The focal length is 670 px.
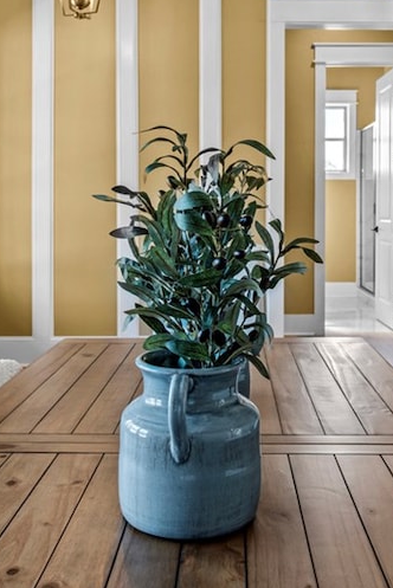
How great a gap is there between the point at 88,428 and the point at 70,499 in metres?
0.33

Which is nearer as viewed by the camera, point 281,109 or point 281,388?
point 281,388

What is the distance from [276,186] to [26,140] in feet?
5.50

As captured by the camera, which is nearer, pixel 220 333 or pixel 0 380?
pixel 220 333

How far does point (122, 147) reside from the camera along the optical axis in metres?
4.35

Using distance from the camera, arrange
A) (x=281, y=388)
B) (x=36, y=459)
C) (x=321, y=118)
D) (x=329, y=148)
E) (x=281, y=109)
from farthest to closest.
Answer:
(x=329, y=148) → (x=321, y=118) → (x=281, y=109) → (x=281, y=388) → (x=36, y=459)

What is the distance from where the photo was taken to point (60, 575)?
82cm

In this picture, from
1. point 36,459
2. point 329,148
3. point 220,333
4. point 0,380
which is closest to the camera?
point 220,333

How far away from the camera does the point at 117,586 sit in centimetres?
80

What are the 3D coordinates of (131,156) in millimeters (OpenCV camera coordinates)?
(-420, -901, 4349)

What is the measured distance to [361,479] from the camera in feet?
3.56

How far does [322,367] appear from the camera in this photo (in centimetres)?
183

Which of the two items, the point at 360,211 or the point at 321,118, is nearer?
the point at 321,118

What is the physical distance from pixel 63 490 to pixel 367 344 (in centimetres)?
129

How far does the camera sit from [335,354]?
198 cm

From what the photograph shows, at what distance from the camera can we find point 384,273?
229 inches

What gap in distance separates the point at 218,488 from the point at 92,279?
3.69 m

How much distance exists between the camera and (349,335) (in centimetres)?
541

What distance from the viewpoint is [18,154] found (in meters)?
4.43

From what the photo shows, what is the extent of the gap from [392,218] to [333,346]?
3.73m

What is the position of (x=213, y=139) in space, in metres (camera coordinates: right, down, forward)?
(0.11, -1.02, 4.32)

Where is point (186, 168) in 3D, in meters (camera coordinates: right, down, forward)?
(-0.01, -0.18, 0.96)

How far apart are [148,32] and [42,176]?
3.85ft
